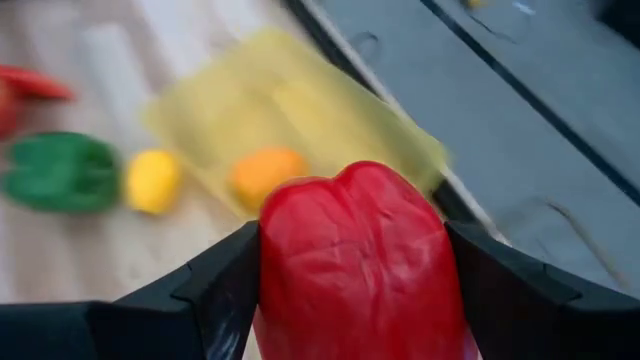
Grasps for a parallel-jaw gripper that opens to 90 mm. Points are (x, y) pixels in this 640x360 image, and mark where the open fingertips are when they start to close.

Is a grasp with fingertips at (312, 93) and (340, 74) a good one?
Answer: Yes

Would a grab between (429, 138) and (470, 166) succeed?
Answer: No

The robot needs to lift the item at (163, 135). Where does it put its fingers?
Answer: [[395, 179], [439, 211]]

